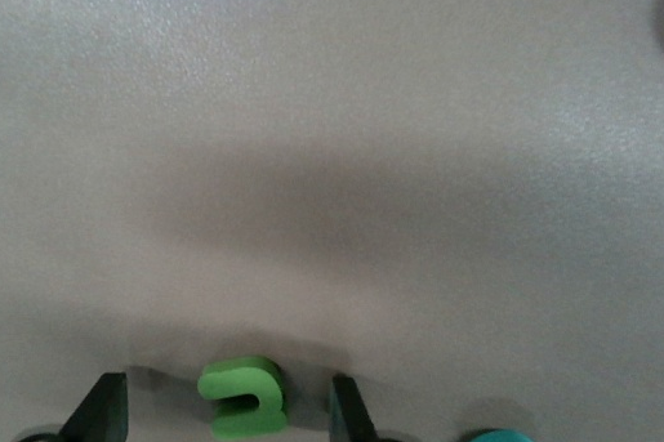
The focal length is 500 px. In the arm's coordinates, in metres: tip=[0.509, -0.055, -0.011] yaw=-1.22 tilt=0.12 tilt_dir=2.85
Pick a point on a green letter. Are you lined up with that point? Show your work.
Green letter: at (245, 398)
Spot straight below the gripper: (227, 412)
Offset right in the image ≈ 0.007 m
Offset up in the image ≈ 0.008 m
Image right, in the arm's axes = (cos(yaw), sin(yaw)) = (cos(-1.22), sin(-1.22)) = (0.344, -0.939)
Image up, in the arm's axes = (-sin(yaw), cos(yaw)) = (0.939, 0.344)
Move = offset right × image right + offset up × image up = 0.007 × (0.344, -0.939) + 0.008 × (0.939, 0.344) = (0.010, -0.004) m
Goal = tip + move = (0.509, -0.055) + (0.010, -0.004) = (0.519, -0.059) m
Distance to move = √(0.010² + (-0.004)²) = 0.011 m
Lined up (within 0.02 m)? 0.011 < 0.02, so yes
